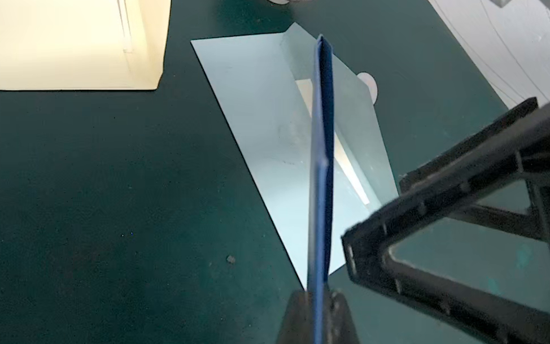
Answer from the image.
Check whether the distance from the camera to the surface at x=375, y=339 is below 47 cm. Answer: Yes
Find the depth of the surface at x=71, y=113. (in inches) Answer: 10.5 in, roughly.
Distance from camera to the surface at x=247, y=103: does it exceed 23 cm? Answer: Yes
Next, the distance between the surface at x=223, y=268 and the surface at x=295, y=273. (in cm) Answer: It's about 5.4 cm.
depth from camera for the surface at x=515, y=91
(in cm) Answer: 60.0 cm.
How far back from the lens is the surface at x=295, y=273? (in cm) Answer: About 29.3 cm from the camera.
